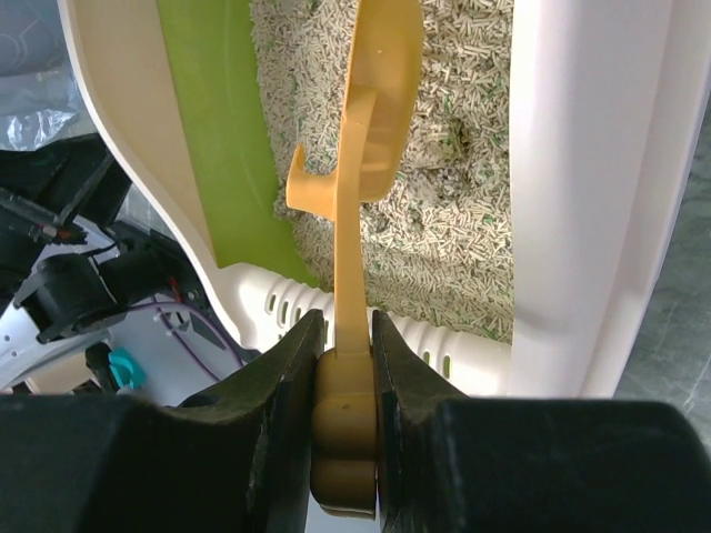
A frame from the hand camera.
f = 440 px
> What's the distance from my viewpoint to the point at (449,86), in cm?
24.0 cm.
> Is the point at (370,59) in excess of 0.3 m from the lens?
No.
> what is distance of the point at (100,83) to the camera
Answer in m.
0.230 m.
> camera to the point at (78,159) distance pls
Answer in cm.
32.5 cm.
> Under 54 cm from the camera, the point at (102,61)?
Yes.
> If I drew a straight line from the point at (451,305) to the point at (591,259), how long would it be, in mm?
171 mm.
